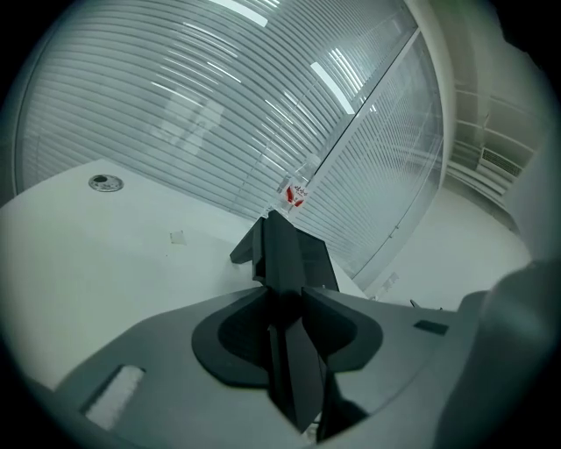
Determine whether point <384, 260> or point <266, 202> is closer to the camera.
point <266, 202>
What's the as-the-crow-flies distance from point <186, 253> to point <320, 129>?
approx. 44.6 cm
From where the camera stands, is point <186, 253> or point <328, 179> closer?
point <186, 253>
